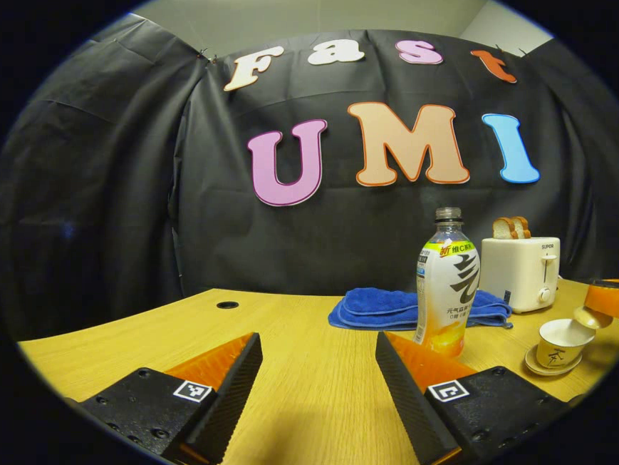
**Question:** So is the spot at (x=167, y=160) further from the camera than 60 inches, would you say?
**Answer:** no

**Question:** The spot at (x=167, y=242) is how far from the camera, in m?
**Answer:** Approximately 0.831 metres.

